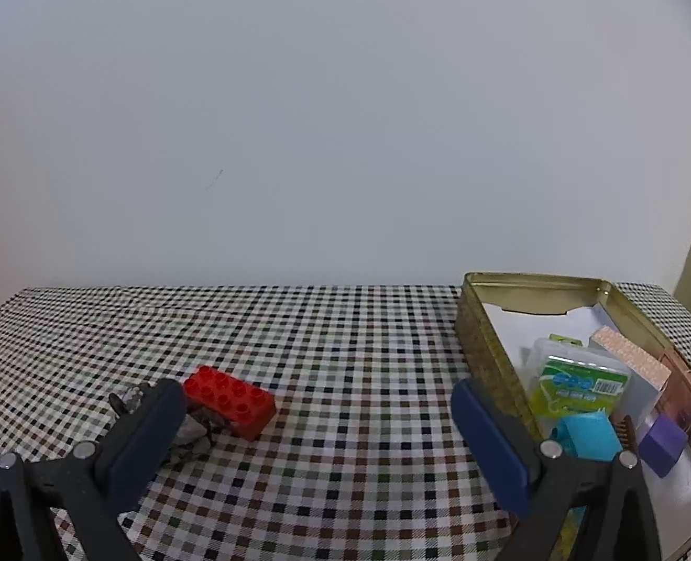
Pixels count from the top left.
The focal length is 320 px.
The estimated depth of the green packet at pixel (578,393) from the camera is 16.0 centimetres.
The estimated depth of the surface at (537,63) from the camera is 25.1 centimetres.
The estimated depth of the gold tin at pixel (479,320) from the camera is 22.3 centimetres.
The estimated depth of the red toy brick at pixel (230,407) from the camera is 18.3 centimetres.
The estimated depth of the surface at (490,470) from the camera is 7.5 centimetres.
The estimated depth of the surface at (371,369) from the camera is 24.4 centimetres.
